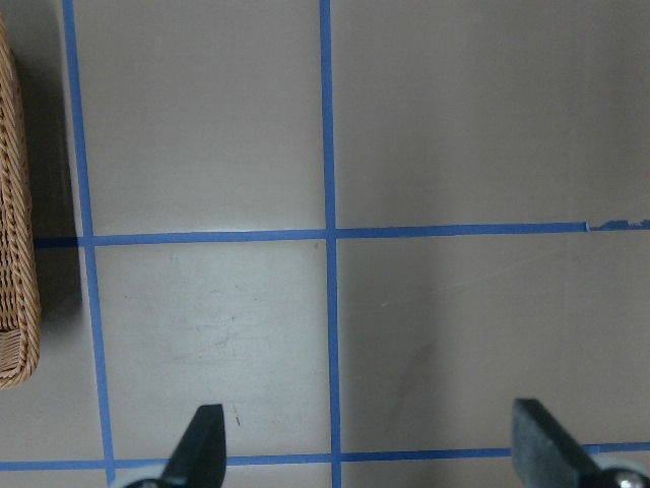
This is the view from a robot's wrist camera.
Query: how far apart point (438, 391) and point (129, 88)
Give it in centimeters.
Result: 43.1 cm
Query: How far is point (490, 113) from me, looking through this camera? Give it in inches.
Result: 17.9 in
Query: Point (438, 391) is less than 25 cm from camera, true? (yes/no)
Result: No
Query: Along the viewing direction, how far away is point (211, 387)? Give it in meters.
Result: 0.488 m
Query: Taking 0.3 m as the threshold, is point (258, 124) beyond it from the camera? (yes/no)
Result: Yes
